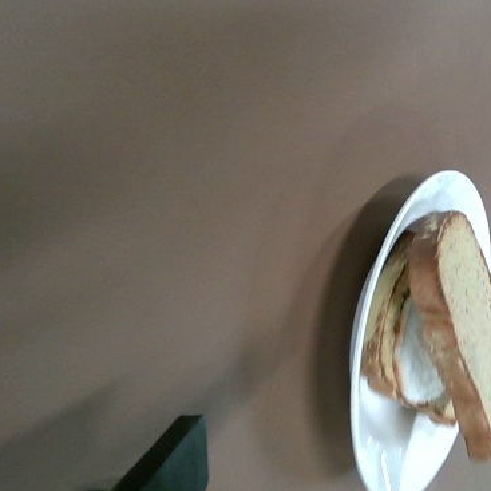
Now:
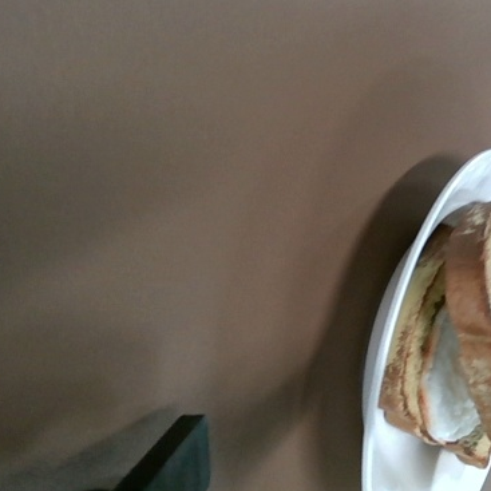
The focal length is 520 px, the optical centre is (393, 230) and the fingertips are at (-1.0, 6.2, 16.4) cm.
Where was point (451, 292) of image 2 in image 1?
[413, 283]
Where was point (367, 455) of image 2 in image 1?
[354, 414]
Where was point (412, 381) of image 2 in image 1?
[387, 354]
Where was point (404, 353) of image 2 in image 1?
[380, 332]
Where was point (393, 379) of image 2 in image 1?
[372, 353]
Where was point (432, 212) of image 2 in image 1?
[394, 223]
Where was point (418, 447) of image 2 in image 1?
[397, 410]
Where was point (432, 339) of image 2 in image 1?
[402, 321]
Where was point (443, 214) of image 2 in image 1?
[405, 224]
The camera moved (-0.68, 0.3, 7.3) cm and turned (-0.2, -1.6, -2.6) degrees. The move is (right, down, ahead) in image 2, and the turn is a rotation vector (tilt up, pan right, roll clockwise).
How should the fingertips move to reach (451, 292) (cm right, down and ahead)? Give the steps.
Match in image 1: (413, 283)
Lens distortion: small
With the camera's turn undone = (413, 283) rotated by (0.2, 1.6, 2.6) degrees = (425, 282)
Shift in x = 425 - 451 = -26 px
Pixels from centre = 425 - 393 = 32 px
Depth = (focal length * move right - pixels from centre * move ahead) / shift = (520 * (-0.68) - 32 * 7.3) / (-26) = (-353.6 - 233.6) / (-26) = -587.2 / (-26) = 22.6 cm
Right of the camera = (x - centre x) * depth / focal length = (451 - 393) * 22.6 / 520 = 2.5 cm
Down from the camera = (y - centre y) * depth / focal length = (292 - 230) * 22.6 / 520 = 2.7 cm
Offset = (right, down, depth) - fingertips = (2.5, 2.7, 22.6) - (-1.0, 6.2, 16.4) = (3.5, -3.5, 6.2) cm
Between the fingers? no
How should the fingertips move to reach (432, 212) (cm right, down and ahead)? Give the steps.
Match in image 1: (394, 223)
Lens distortion: small
With the camera's turn undone = (394, 223) rotated by (0.2, 1.6, 2.6) degrees = (409, 222)
Shift in x = 409 - 432 = -23 px
Pixels from centre = 409 - 393 = 16 px
Depth = (focal length * move right - pixels from centre * move ahead) / shift = (520 * (-0.68) - 16 * 7.3) / (-23) = (-353.6 - 116.8) / (-23) = -470.4 / (-23) = 20.5 cm
Right of the camera = (x - centre x) * depth / focal length = (432 - 393) * 20.5 / 520 = 1.5 cm
Down from the camera = (y - centre y) * depth / focal length = (212 - 230) * 20.5 / 520 = -0.7 cm
Offset = (right, down, depth) - fingertips = (1.5, -0.7, 20.5) - (-1.0, 6.2, 16.4) = (2.5, -6.9, 4.1) cm
Between the fingers? no
